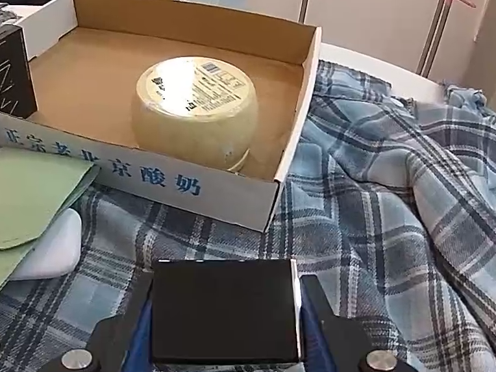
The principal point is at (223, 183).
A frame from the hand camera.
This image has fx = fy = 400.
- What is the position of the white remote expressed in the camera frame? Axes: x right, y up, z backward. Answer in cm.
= (-7.4, -3.0, -16.3)
